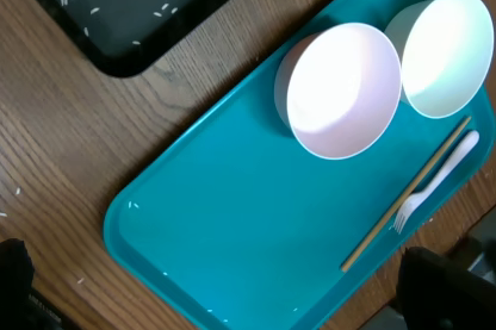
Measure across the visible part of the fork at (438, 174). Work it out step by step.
True size ≈ 15.3 cm
Edges: (394, 226), (476, 131)
Size in pixels = √((476 - 394)² + (226 - 131)²) = 125 px
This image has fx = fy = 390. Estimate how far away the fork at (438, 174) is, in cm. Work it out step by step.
Depth = focal length × true size / size in pixels = 390 × 15.3 / 125 = 47.7 cm
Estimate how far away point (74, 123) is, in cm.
30.7
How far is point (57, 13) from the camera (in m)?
0.277
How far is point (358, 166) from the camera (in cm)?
42.6
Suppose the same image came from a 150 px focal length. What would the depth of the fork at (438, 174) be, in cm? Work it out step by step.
Depth = focal length × true size / size in pixels = 150 × 15.3 / 125 = 18.4 cm
